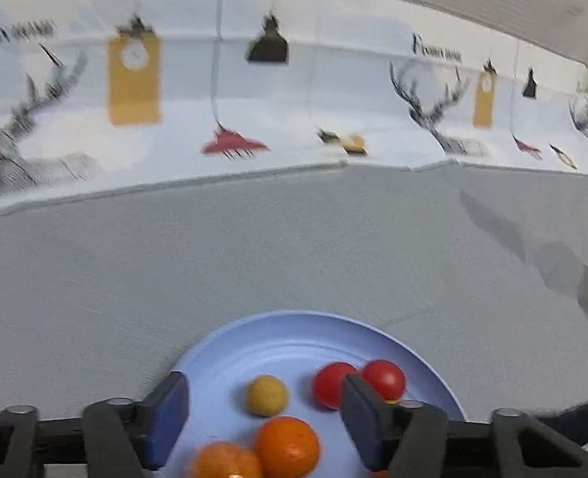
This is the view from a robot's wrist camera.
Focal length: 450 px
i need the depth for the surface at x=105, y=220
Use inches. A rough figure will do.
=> From the viewpoint of this photo, the surface at x=105, y=220 is 14 inches away.
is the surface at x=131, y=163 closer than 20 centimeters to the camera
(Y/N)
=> N
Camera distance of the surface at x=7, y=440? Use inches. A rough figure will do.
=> Looking through the camera, the surface at x=7, y=440 is about 3 inches away.
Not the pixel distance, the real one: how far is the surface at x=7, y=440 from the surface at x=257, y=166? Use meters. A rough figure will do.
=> In the real scene, the surface at x=7, y=440 and the surface at x=257, y=166 are separated by 0.43 meters, point to point.
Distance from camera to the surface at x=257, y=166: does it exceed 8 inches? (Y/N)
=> Y
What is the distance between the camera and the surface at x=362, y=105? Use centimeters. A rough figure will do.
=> From the lens, the surface at x=362, y=105 is about 65 centimeters away.
